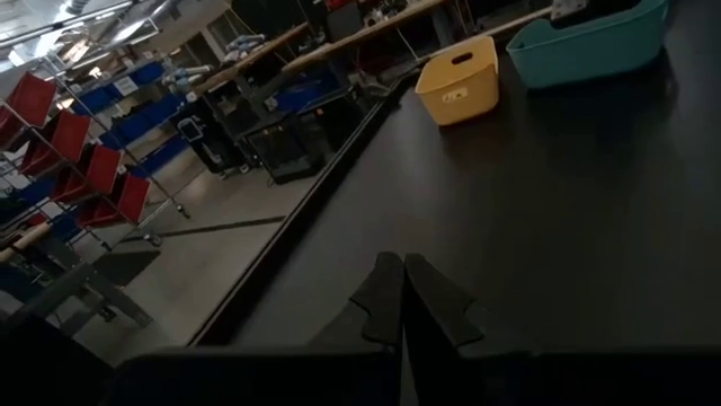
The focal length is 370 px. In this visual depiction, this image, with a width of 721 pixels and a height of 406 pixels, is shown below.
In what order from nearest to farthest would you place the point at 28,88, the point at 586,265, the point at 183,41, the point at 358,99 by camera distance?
the point at 586,265 < the point at 358,99 < the point at 28,88 < the point at 183,41

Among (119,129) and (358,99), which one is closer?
(358,99)

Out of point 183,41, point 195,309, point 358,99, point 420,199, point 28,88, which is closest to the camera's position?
point 420,199

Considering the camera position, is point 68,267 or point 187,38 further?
point 187,38

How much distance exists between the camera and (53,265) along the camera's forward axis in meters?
2.231

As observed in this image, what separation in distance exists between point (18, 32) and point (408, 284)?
5.533m

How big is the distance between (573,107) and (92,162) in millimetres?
3960

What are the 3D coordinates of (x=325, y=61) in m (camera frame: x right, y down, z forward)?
(-0.370, -1.403, 3.531)

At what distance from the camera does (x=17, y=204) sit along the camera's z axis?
342.0 centimetres

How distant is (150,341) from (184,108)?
2561 millimetres

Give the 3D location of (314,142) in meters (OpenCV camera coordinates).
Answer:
(-0.381, -0.501, 2.879)

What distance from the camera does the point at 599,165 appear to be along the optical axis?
0.303 m

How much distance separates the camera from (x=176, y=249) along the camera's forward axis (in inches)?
126.24

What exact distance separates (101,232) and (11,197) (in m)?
0.874

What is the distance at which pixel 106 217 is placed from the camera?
352.0cm

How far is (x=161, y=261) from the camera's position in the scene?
3.140 m

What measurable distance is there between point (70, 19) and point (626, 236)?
18.784 ft

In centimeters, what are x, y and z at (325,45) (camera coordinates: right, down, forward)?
(-32.9, -138.3, 313.4)

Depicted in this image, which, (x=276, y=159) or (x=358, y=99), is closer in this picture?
(x=358, y=99)

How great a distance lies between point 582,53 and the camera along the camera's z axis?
1.298 feet

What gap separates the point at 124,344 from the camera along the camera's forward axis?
7.416 feet

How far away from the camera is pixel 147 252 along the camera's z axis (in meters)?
3.530

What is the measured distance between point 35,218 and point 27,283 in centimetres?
187.4
